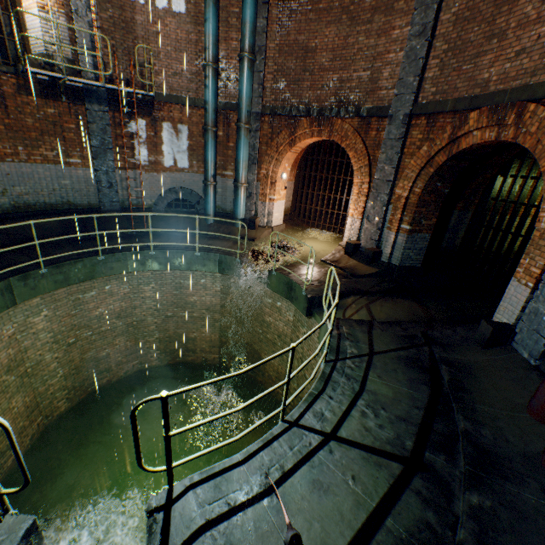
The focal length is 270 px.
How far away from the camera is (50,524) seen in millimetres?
8914

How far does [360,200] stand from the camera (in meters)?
9.43

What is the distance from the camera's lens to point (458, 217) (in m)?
9.30

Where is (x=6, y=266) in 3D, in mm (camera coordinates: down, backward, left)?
(-139, -6844, 6683)

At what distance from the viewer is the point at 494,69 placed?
234 inches

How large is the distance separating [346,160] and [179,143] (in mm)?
7188

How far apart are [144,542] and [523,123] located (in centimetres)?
1769

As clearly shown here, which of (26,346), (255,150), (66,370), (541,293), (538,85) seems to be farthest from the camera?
(255,150)

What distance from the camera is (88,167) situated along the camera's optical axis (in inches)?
393

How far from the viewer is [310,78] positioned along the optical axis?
957cm

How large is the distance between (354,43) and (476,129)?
16.4 feet

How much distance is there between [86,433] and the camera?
386 inches

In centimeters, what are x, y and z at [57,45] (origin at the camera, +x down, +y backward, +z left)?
(-694, -833, 657)

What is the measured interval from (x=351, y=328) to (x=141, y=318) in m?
7.69

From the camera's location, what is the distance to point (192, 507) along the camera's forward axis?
2.65 metres

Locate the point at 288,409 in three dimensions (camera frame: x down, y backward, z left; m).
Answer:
(4.76, -9.49, -0.55)

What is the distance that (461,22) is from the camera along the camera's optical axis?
6.51 meters

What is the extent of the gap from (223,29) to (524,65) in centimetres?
914

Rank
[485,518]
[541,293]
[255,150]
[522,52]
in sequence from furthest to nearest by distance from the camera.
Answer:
[255,150] > [522,52] > [541,293] > [485,518]

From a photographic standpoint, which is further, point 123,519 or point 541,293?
point 123,519

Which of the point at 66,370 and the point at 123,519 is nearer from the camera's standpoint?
the point at 66,370

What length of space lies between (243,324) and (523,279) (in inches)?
313
